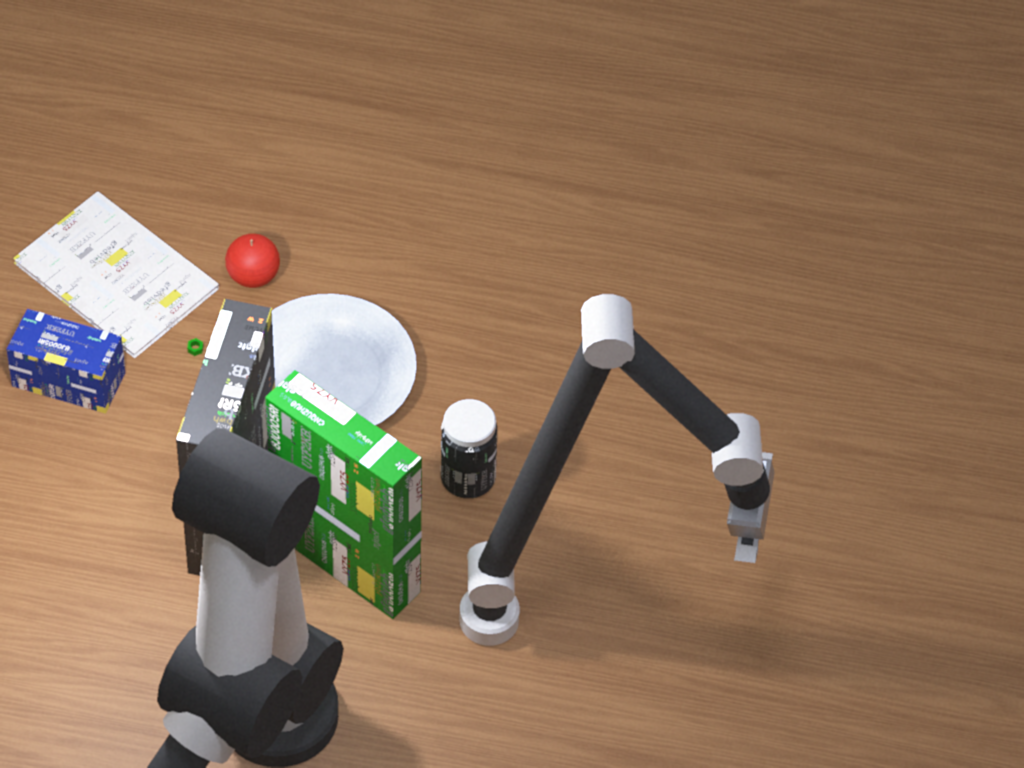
Query: What's the length of the vector from the box near (66, 361) to the book near (116, 273)?
Result: They're about 21 cm apart.
Query: From the spot at (260, 279), how far is the jar near (468, 449)?
Result: Close to 42 cm.
Query: Is the spot at (198, 648) nearer to the camera than the box near (66, 361), or the other way round?
Result: Looks like the spot at (198, 648).
